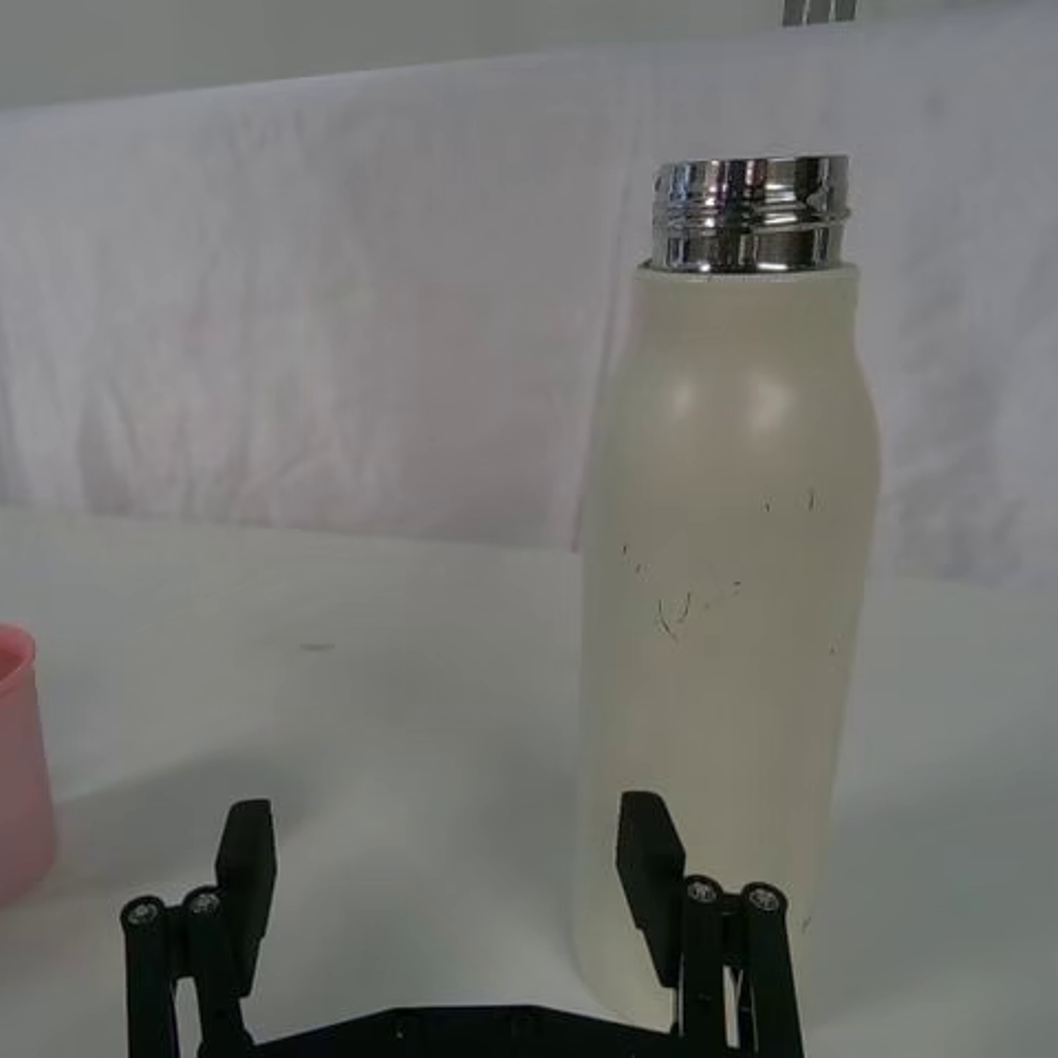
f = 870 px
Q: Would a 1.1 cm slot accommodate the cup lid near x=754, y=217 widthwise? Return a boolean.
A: False
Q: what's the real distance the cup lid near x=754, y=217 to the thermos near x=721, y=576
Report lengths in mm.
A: Estimated: 79 mm.
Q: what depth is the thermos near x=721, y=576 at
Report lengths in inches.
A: About 7.8 in from the camera.
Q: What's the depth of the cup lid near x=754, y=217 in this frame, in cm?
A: 18.5 cm, roughly.
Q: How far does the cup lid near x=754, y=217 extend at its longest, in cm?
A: close to 4.1 cm
